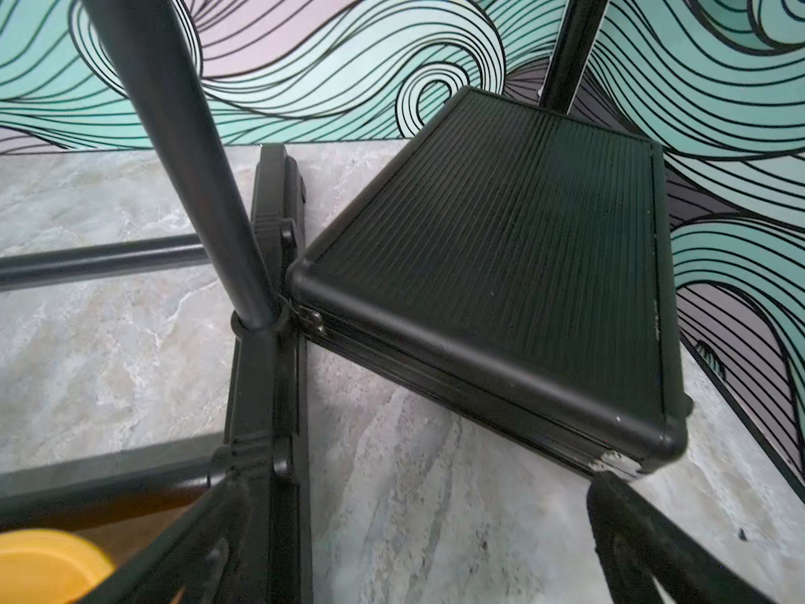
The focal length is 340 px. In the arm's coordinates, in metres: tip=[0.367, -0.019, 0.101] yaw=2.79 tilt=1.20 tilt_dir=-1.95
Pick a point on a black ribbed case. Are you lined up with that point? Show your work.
Black ribbed case: at (523, 271)
Where the gripper would land if lowered straight down: (398, 554)
Gap right in the picture ≈ 0.072 m
Gap up in the picture ≈ 0.133 m
Picture right, in the arm's axes = (cos(yaw), sin(yaw)) = (cos(2.79), sin(2.79)) = (-0.939, 0.344)
Picture up, in the arm's axes = (-sin(yaw), cos(yaw)) = (-0.344, -0.939)
Move = gap right * picture right + gap up * picture up = 0.072 * (-0.939, 0.344) + 0.133 * (-0.344, -0.939) = (-0.113, -0.100) m
Goal = tip + move = (0.367, -0.019) + (-0.113, -0.100) = (0.254, -0.119) m
Length of the move = sqrt((-0.113)^2 + (-0.100)^2) = 0.151 m
Lined up (within 0.02 m)? 0.151 >= 0.02, so no
